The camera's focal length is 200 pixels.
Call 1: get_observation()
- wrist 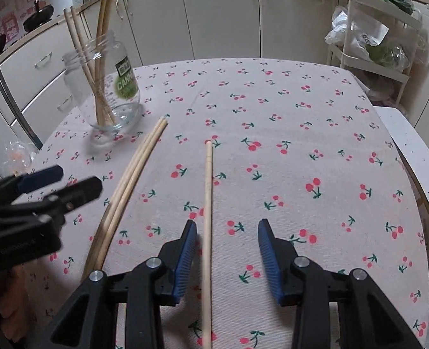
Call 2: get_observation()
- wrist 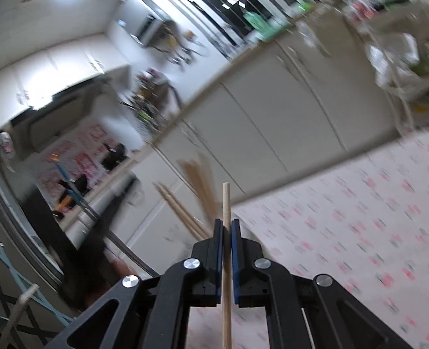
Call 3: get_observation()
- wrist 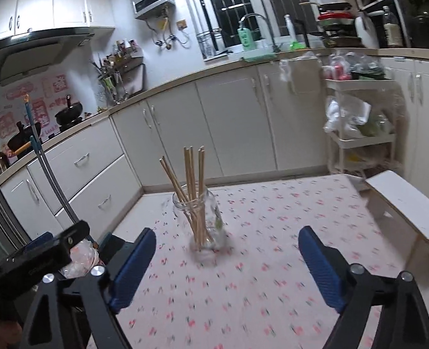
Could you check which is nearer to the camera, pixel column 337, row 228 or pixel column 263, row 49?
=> pixel column 337, row 228
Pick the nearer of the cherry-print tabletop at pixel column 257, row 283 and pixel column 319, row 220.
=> cherry-print tabletop at pixel column 257, row 283
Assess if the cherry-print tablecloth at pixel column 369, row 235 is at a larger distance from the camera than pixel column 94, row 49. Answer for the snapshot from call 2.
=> no
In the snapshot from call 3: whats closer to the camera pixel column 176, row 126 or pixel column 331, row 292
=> pixel column 331, row 292
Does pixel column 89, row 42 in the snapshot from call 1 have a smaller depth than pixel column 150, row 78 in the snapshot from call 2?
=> yes
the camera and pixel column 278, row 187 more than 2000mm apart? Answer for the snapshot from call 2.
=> no
